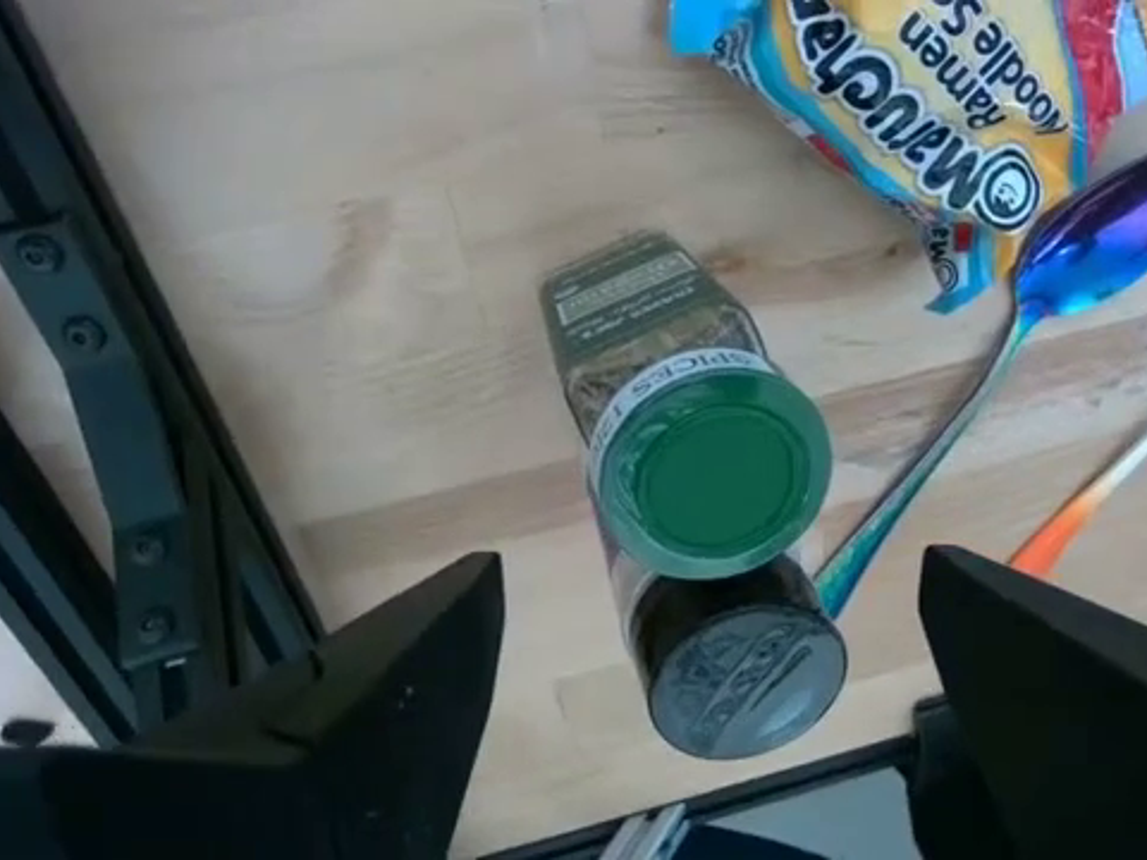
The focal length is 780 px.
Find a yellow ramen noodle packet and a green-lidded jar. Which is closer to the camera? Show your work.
Yellow ramen noodle packet: at (954, 96), depth ~ 17.8 cm
Green-lidded jar: at (701, 426), depth ~ 13.7 cm
Comparison: 13.7 < 17.8
Closer: green-lidded jar
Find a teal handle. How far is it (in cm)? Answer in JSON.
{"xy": [837, 576], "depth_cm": 29.6}
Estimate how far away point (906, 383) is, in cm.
26.3
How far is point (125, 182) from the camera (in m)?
0.199
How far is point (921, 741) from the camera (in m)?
0.346
